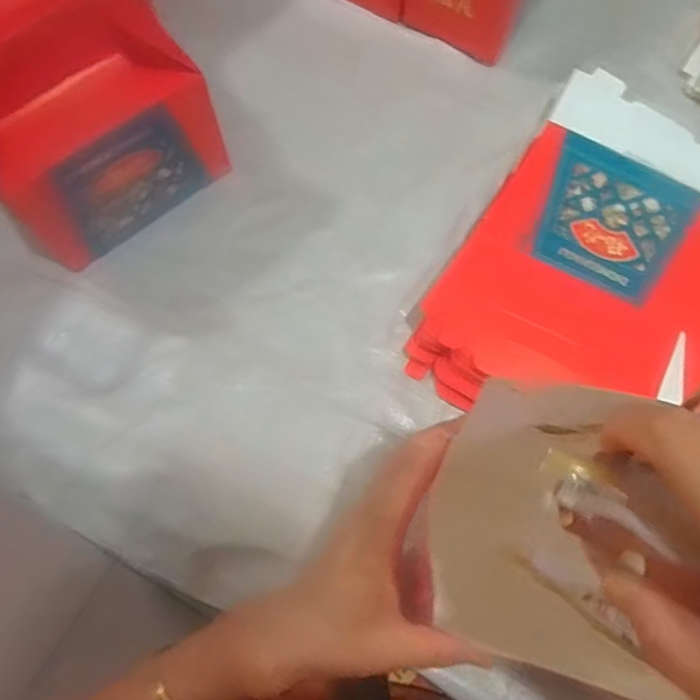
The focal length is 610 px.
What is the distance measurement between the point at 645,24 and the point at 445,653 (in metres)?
0.627

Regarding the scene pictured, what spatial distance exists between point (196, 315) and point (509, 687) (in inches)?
14.17

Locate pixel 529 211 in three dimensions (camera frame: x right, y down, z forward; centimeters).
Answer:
(14.0, -10.9, 47.4)

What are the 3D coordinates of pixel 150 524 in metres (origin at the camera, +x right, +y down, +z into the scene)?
(-0.155, 0.135, 0.480)

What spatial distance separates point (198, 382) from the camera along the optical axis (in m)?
0.487

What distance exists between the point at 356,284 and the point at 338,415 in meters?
0.112

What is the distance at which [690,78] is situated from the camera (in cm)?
57.0

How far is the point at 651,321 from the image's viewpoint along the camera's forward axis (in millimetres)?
456

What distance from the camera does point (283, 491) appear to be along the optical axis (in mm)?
468

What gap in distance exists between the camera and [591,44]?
23.76 inches

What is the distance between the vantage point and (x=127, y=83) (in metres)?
0.446

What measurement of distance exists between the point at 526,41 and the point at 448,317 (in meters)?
0.327

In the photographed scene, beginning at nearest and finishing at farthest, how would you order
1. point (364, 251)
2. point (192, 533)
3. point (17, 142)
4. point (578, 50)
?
point (17, 142), point (192, 533), point (364, 251), point (578, 50)

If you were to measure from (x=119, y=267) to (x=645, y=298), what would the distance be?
1.412 ft

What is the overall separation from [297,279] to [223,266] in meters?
0.066

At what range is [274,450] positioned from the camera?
47.4cm

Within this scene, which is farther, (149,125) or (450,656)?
(149,125)

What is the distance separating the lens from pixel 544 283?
0.458 m

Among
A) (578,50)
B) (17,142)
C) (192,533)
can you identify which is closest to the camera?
(17,142)

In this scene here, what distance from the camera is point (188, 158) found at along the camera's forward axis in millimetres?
502

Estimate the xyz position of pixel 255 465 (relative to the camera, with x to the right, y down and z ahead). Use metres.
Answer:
(-0.073, 0.089, 0.473)

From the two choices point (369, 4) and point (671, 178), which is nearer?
point (671, 178)

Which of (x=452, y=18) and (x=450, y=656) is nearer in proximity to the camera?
(x=450, y=656)
